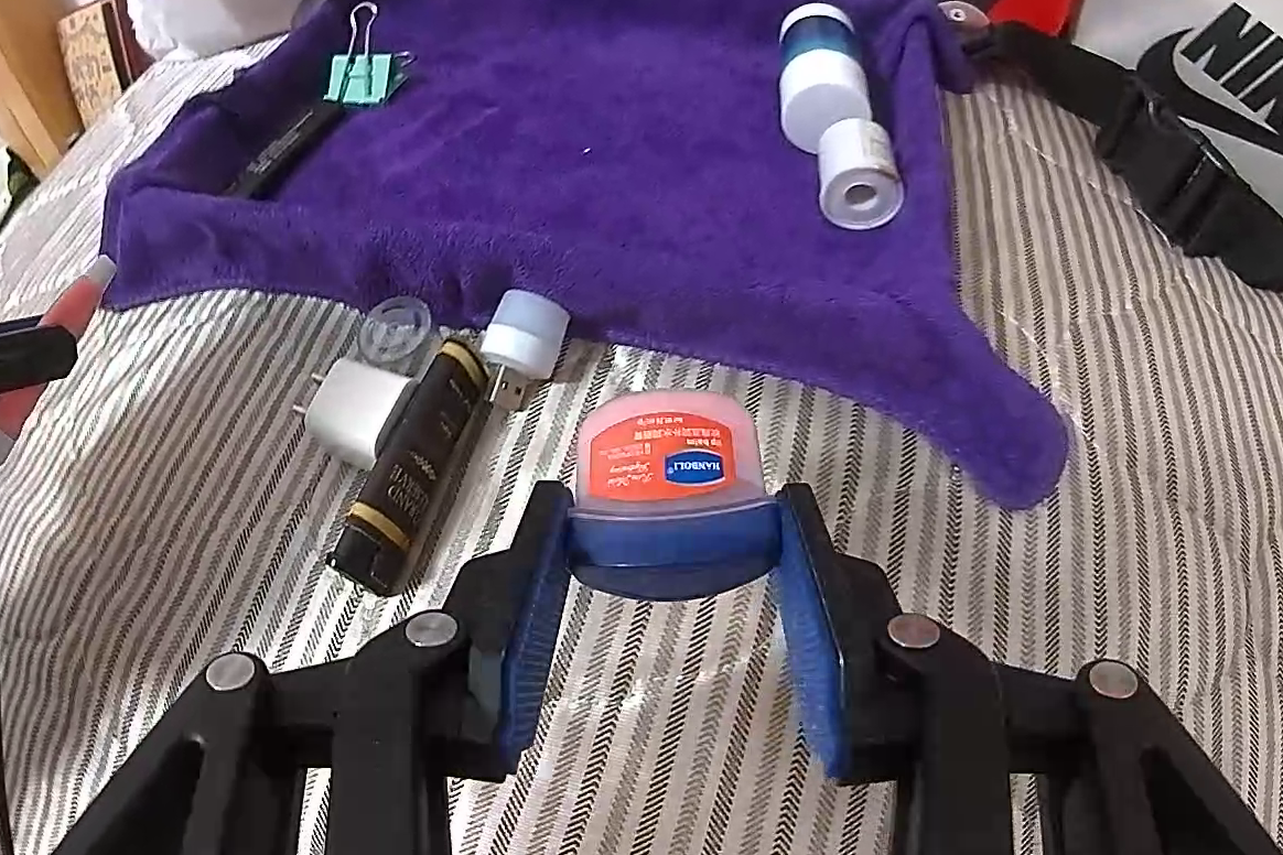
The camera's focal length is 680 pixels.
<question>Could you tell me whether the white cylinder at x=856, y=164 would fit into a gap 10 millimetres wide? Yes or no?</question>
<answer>No</answer>
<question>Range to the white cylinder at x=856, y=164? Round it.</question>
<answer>Close to 0.22 metres.</answer>
